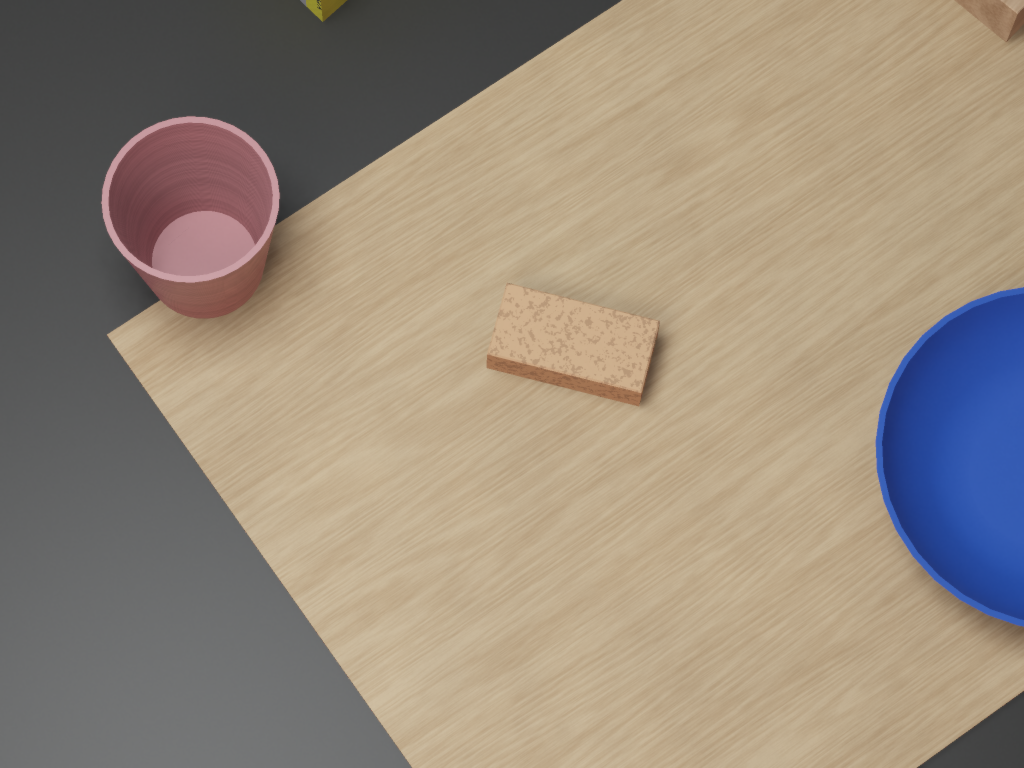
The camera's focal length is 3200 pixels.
Could you check if the box at (572,344) is closer to the camera than 0.67 m? (Y/N)
N

What is the depth value of the cup at (193,213)? [m]
1.53 m

Point (619,536) — depth? [m]
1.49 m

